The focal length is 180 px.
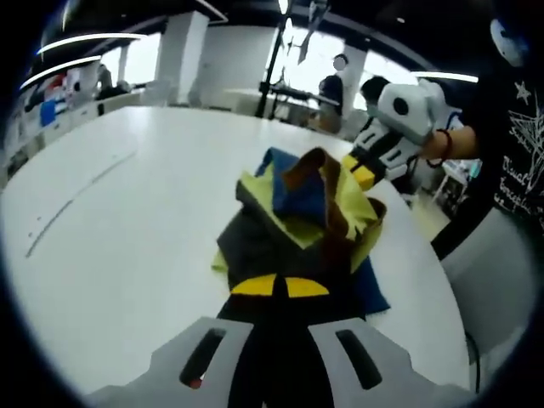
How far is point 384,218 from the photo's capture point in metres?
0.260

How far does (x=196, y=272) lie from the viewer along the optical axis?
0.129 meters

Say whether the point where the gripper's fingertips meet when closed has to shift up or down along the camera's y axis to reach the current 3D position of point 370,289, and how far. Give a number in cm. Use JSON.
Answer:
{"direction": "down", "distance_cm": 3.8}

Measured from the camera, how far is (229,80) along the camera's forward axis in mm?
3488

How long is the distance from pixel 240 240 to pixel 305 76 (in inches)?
171.56

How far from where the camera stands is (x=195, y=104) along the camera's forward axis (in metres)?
2.850

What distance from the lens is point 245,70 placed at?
3365 mm

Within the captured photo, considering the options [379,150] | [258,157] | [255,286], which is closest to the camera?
[255,286]

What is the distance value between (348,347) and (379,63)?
5.056m

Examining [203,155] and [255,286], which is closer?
[255,286]

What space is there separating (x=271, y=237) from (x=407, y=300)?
16.9cm

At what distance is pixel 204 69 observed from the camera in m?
3.274

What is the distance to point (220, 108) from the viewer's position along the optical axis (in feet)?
12.708

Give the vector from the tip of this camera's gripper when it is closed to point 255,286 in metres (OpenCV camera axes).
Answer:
(-0.011, -0.001, -0.030)

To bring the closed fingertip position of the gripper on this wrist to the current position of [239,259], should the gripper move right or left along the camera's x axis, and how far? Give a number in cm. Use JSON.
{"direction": "left", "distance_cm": 2.6}

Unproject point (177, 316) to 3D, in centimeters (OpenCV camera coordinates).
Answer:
(-7.2, 8.3, 9.4)

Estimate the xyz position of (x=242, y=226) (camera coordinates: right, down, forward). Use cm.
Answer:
(-2.9, 2.1, 14.1)

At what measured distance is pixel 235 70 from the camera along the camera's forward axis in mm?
3369

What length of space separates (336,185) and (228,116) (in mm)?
583

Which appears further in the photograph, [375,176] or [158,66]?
[158,66]

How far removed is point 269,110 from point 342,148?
1.560 metres

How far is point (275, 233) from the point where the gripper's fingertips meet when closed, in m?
0.027

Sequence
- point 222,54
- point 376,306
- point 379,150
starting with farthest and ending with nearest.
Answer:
1. point 222,54
2. point 379,150
3. point 376,306

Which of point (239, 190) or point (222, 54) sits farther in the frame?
point (222, 54)

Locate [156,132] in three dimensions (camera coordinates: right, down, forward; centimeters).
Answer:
(-30.6, -17.0, 35.6)

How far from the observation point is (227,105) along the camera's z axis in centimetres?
384.4

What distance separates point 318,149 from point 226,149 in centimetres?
24.4
